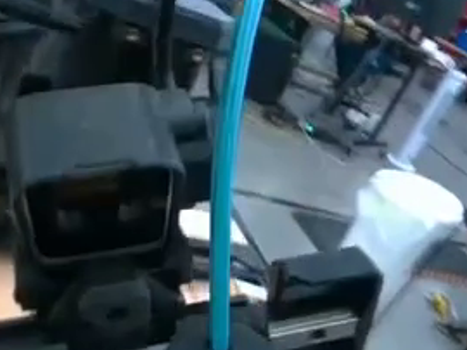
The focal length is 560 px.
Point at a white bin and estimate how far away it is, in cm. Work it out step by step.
Pixel: (407, 219)
Endpoints: (357, 204), (420, 260)
Span in pixels = √((420 − 357)² + (260 − 204)²) = 84 px
Actual span ≈ 33.9 cm
Distance = focal length × actual span / span in pixels = 560 × 33.9 / 84 = 226.0 cm
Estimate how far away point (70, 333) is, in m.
0.18
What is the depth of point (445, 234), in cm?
221.9
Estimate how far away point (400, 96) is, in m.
4.63
